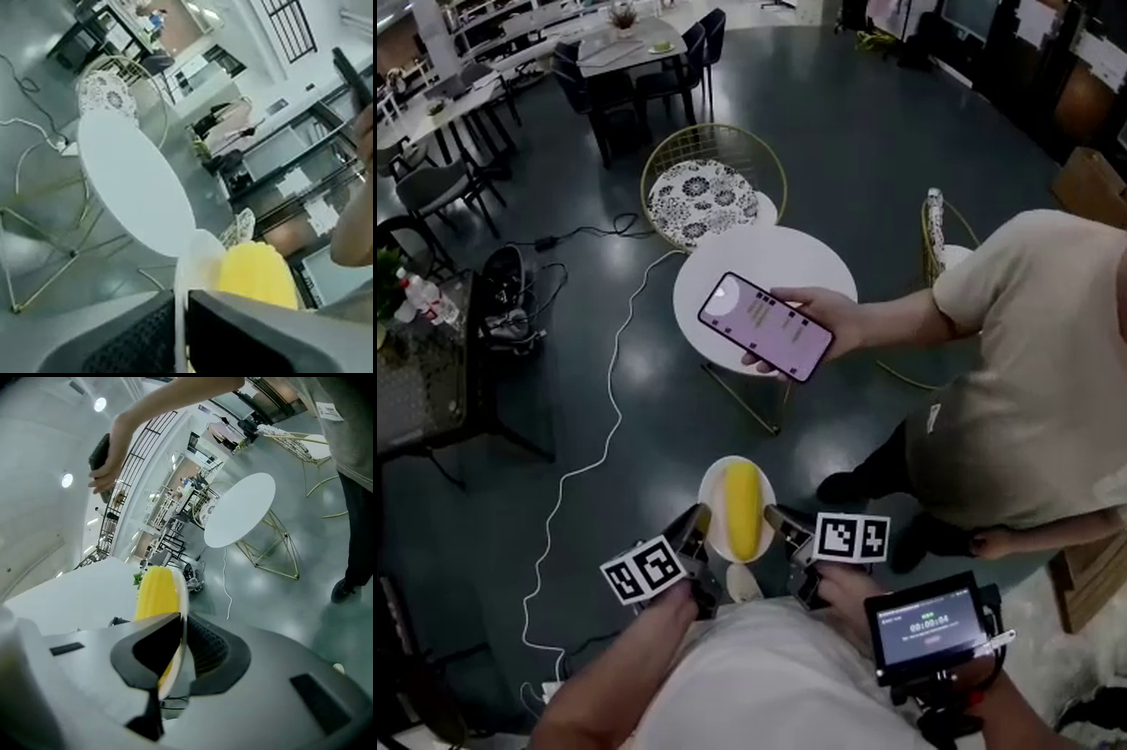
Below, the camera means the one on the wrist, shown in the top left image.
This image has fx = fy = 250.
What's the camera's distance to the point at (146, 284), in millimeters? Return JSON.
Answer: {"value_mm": 1500}
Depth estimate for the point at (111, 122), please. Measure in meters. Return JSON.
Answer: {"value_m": 0.740}
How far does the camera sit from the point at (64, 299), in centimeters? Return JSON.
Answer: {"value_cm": 96.0}
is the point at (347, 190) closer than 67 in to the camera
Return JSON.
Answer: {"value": false}
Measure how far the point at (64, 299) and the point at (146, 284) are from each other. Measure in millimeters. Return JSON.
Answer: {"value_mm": 616}
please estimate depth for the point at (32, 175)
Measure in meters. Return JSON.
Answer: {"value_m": 1.157}
